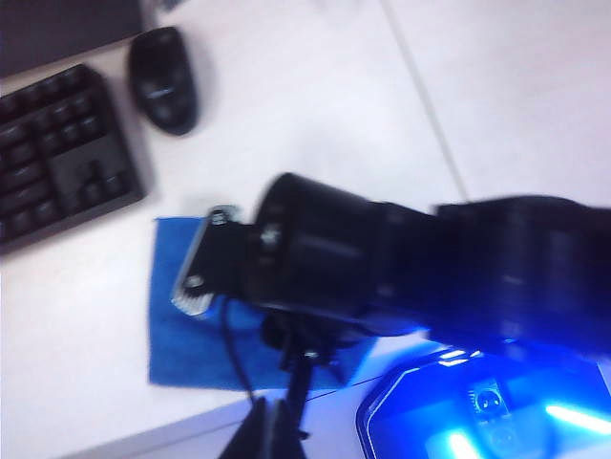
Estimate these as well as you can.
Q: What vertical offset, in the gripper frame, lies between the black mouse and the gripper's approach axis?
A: 5mm up
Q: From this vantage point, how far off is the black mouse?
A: 395mm
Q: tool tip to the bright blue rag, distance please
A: 315mm
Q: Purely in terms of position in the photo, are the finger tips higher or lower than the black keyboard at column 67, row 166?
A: lower
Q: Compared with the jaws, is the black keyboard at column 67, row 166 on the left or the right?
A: left
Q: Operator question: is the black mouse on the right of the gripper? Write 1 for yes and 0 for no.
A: 0
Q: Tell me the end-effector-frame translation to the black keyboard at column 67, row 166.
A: 218mm left, 62mm down, 309mm forward
